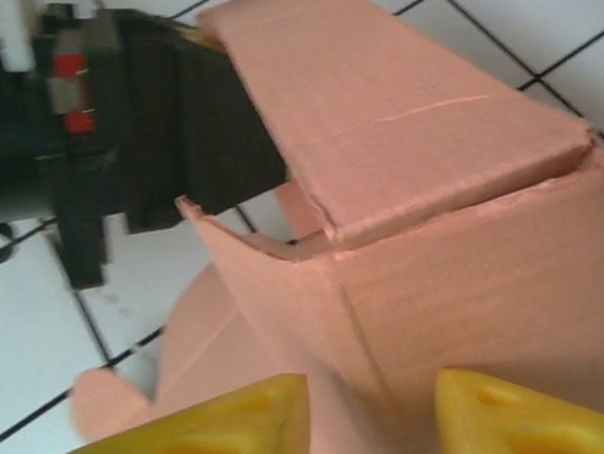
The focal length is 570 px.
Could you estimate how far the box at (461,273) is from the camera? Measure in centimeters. Looks like 8.1 centimeters.
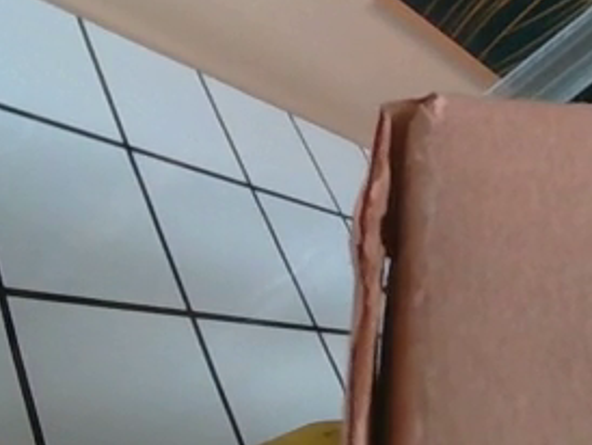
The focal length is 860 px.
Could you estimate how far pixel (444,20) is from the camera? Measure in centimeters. Looks like 68.3 centimeters.
